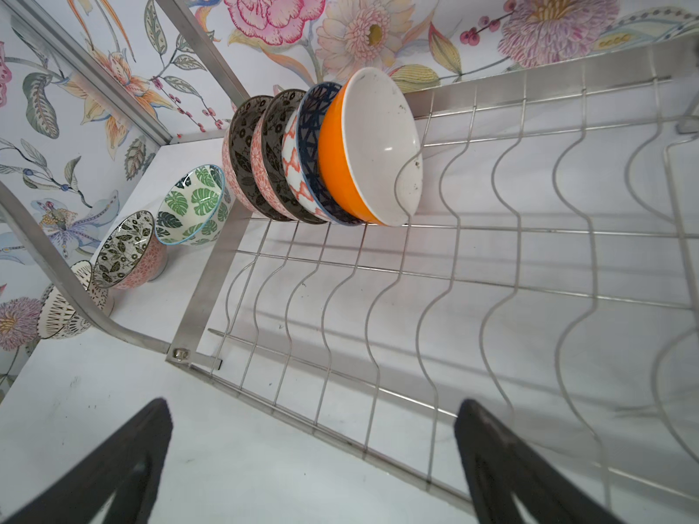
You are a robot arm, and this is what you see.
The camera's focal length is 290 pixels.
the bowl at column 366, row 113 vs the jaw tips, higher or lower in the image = higher
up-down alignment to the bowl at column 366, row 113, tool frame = up 7.5 centimeters
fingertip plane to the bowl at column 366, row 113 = 19.9 centimeters
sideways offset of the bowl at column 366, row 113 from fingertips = right 4.3 centimeters
